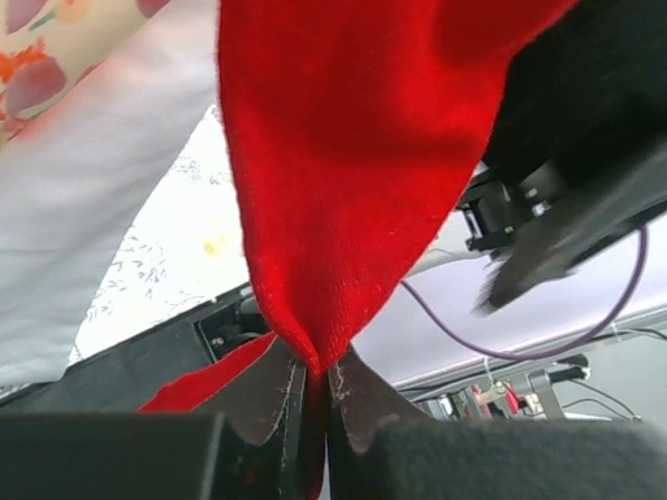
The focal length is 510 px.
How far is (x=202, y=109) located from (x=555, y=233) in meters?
0.18

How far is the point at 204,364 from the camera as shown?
600 millimetres

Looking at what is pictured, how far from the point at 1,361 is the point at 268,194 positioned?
32.0cm

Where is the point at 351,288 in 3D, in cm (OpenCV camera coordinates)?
(0.4, 0.9, 11.7)

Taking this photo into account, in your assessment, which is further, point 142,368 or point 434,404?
point 434,404

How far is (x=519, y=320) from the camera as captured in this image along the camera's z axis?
85.7 cm

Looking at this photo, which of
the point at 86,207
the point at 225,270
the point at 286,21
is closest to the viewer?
the point at 286,21

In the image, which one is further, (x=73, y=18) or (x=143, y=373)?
(x=143, y=373)

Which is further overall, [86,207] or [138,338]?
[138,338]

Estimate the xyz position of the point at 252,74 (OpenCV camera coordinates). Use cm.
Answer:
(-1.6, -3.5, 10.2)

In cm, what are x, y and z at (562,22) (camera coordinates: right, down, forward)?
(7.0, -7.0, 15.9)

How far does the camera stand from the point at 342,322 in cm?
11.5

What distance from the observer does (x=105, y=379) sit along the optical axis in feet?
1.53

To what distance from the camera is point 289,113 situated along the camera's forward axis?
10.9 cm

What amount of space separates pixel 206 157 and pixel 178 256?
0.720 ft

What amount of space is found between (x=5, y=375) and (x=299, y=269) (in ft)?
1.09

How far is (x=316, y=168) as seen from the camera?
115 mm

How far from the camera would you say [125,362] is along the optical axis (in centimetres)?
49.5

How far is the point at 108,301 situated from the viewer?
0.51 meters

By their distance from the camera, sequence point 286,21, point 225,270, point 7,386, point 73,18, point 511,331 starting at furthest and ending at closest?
point 511,331 → point 225,270 → point 7,386 → point 73,18 → point 286,21

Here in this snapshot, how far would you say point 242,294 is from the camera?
71.7 cm

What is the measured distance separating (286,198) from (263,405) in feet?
0.16
